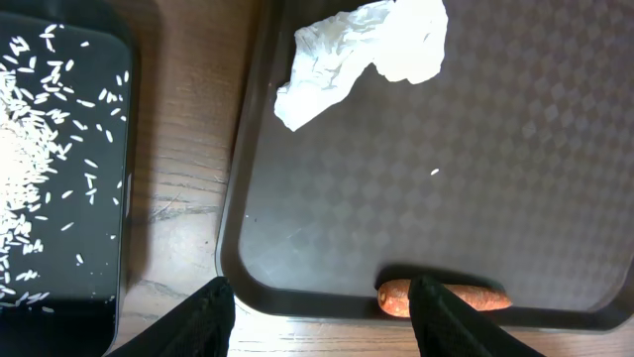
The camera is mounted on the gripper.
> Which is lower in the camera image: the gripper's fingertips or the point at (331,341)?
The point at (331,341)
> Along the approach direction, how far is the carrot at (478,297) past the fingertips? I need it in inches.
4.6 inches
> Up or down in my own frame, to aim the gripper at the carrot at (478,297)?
Down
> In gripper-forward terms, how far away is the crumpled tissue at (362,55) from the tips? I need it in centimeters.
12.5 centimeters
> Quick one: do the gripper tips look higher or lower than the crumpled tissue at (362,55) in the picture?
Lower
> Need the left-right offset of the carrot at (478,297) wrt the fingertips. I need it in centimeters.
Right by 12.9 centimeters
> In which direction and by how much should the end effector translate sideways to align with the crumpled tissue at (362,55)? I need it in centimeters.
Right by 2.5 centimeters
